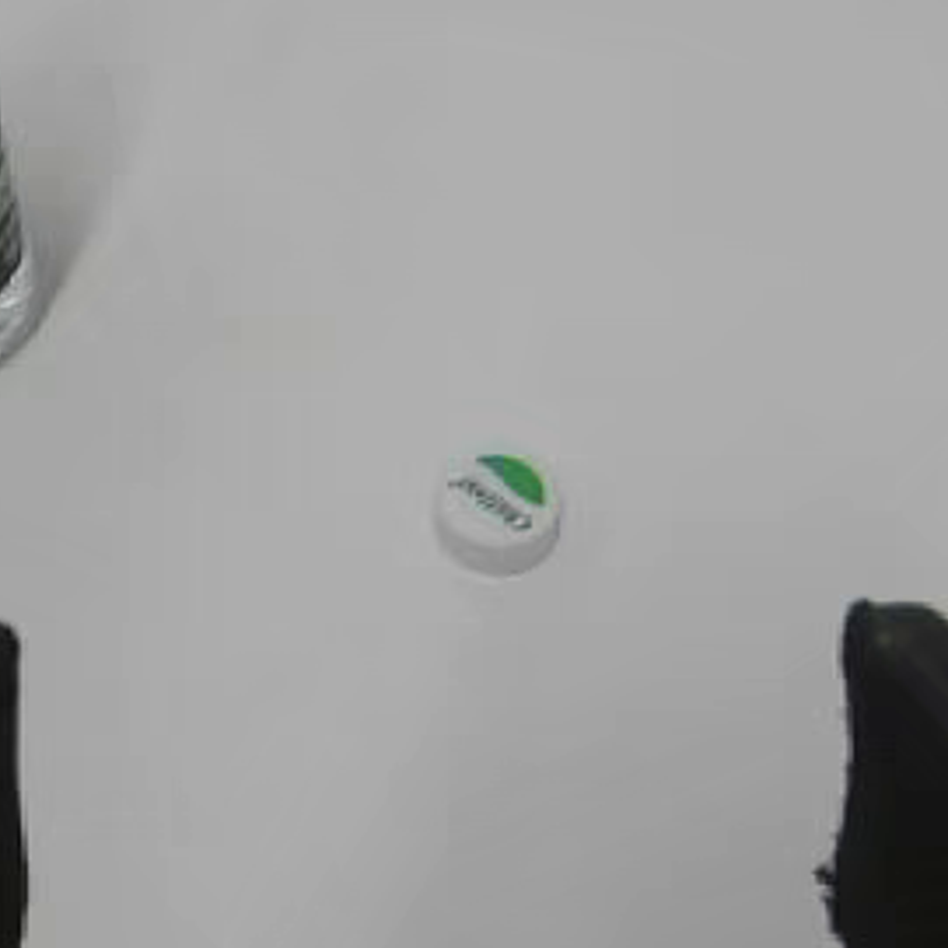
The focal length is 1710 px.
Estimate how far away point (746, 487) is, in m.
0.438
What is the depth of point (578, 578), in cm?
41.7
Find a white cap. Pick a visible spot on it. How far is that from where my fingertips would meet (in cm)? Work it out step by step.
Where the fingertips would meet: pixel (439, 749), depth ≈ 12.1 cm
White cap: pixel (498, 508), depth ≈ 41.2 cm
Forward = object depth - fingertip depth = 41.2 - 12.1 = 29.1 cm
Right of the fingertips ≈ 1.1 cm
Down from the fingertips ≈ 0.3 cm
Distance = √(forward² + right² + down²) = √(29.1² + 1.1² + 0.3²) = 29.1 cm
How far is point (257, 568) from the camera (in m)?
0.413
